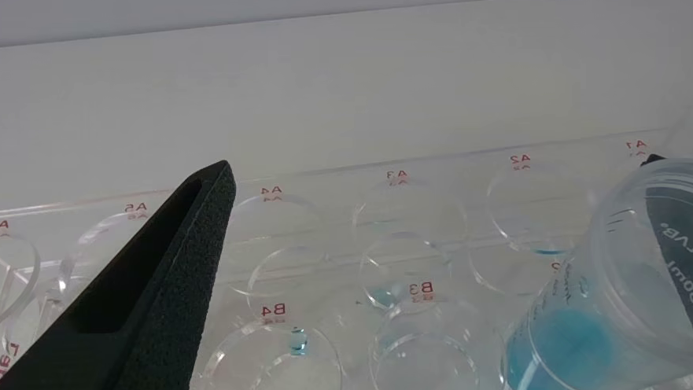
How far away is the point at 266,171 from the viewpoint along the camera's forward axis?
0.831ft

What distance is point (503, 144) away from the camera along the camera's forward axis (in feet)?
0.830

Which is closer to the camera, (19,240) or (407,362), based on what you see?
(407,362)

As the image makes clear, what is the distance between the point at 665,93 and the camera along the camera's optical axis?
26.6cm

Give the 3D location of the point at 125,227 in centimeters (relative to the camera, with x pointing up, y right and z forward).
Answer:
(-1.5, -9.9, 24.1)

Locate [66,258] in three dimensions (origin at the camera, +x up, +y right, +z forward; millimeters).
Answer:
(-28, -121, 235)

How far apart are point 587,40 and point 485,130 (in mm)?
104

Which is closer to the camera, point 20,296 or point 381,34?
point 20,296

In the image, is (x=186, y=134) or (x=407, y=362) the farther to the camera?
(x=186, y=134)

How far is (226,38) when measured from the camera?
31.1 centimetres

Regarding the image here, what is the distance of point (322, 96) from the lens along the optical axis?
0.278m

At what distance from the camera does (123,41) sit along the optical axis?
0.317 m

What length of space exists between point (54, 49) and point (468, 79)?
9.60 inches

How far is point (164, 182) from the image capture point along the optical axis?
25.4cm

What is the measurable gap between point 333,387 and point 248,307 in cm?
4.7

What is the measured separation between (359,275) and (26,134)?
0.633ft

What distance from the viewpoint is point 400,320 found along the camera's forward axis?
199 millimetres

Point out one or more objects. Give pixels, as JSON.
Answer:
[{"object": "clear tube rack", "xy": [342, 353]}]
